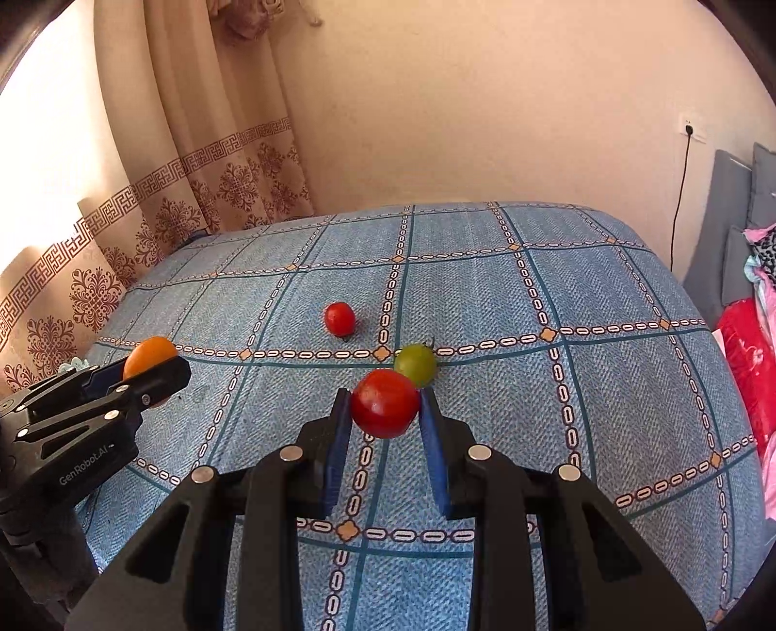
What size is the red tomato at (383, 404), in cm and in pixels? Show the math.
Real size ≈ 2.7 cm
Edge pixels: (366, 432), (402, 374)
Size in the image = √((402 - 366)² + (432 - 374)²) = 68 px
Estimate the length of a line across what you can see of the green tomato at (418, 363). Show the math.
Real size ≈ 2.7 cm
Edge pixels: (401, 350), (434, 376)
Size in the image = √((434 - 401)² + (376 - 350)²) = 42 px
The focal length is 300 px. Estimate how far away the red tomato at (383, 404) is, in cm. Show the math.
Distance from the camera = focal length · real size / size in the image = 300 · 2.7 / 68 = 11.9 cm
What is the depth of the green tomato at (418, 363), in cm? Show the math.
Distance from the camera = focal length · real size / size in the image = 300 · 2.7 / 42 = 19.3 cm
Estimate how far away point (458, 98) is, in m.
0.717
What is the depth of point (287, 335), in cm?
25.2
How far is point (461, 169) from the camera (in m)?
0.876
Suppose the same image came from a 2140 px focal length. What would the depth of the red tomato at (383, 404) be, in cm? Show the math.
Distance from the camera = focal length · real size / size in the image = 2140 · 2.7 / 68 = 85.0 cm
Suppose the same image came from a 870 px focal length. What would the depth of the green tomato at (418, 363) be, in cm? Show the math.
Distance from the camera = focal length · real size / size in the image = 870 · 2.7 / 42 = 55.9 cm
